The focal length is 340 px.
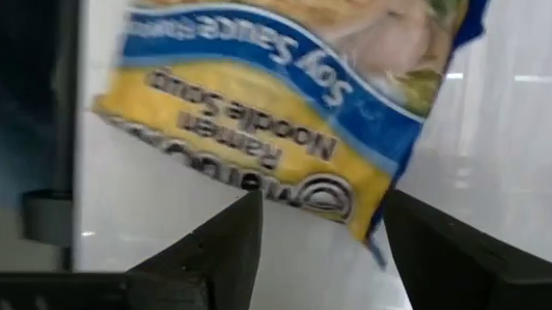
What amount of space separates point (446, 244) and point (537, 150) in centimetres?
8.4

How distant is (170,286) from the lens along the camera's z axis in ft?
0.147

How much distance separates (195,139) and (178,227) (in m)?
0.063

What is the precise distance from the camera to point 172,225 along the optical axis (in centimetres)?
15.9

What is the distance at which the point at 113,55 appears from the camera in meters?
0.160

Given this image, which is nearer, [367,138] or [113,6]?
[367,138]

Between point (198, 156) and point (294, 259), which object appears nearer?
point (198, 156)

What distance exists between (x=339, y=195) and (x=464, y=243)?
0.044m

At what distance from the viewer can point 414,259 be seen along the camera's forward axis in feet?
0.274

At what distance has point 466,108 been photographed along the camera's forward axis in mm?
125

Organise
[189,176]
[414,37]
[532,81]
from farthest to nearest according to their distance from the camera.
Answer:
[189,176]
[532,81]
[414,37]

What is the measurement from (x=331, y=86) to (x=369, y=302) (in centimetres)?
9.3

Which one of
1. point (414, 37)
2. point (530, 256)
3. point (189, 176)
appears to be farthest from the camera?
point (189, 176)

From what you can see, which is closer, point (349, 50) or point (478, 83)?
point (349, 50)

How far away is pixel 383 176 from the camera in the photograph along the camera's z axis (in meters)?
0.105

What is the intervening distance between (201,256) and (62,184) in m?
0.142

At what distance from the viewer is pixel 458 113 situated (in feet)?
0.414

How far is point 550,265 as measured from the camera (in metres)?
0.059

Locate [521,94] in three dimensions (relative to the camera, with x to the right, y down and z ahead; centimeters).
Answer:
(9.2, -2.3, 12.0)

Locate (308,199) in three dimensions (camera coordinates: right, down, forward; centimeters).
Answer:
(1.1, 1.4, 10.9)

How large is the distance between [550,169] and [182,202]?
0.496 feet

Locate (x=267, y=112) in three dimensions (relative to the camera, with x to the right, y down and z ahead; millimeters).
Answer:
(-3, -14, 108)

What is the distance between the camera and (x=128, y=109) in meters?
0.115
